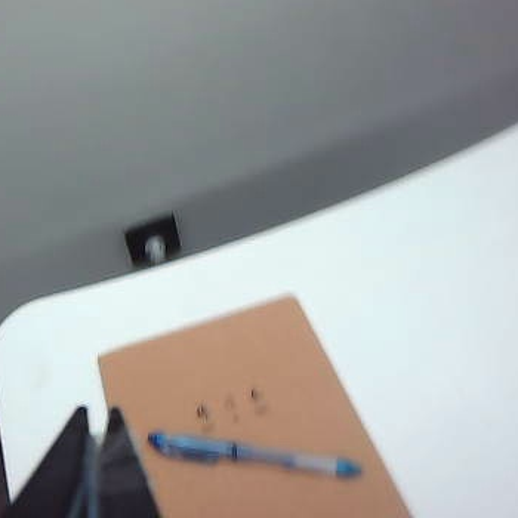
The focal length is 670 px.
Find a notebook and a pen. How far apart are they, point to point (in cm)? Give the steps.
Notebook: pixel (247, 376), depth ≈ 53.7 cm
Pen: pixel (188, 447), depth ≈ 49.2 cm
Gap in the image plane ≈ 6.2 cm
Depth gap = 53.7 − 49.2 = 4.5 cm
Distance = √(gap in the image plane² + depth gap²) = √(6.2² + 4.5²) = 7.7 cm
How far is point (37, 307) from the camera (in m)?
0.63
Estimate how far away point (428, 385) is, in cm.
50.8
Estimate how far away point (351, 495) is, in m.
0.45
